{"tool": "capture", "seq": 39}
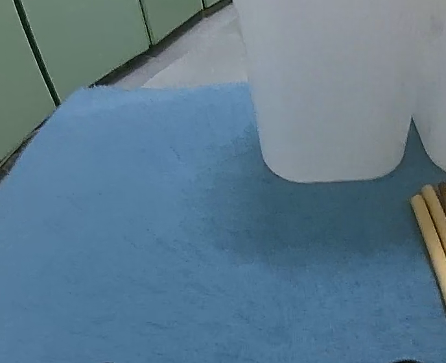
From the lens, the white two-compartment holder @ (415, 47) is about 116mm away.
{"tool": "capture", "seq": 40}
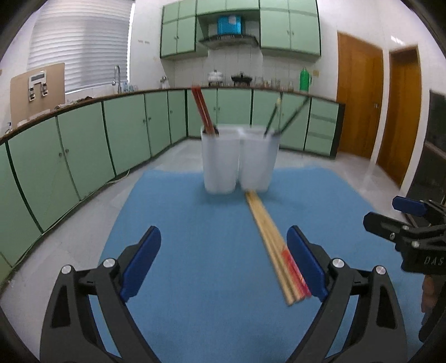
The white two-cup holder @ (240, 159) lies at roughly 325mm from the camera.
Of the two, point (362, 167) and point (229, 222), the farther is point (362, 167).
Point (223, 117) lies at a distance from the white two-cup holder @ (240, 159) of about 2060mm.
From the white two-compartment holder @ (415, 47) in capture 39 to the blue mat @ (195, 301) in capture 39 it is 119mm.
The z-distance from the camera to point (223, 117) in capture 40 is 2207mm.
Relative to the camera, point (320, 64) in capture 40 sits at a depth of 1811mm.
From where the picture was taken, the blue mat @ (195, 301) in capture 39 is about 144mm away.
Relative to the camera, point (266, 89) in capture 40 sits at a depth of 1840mm.
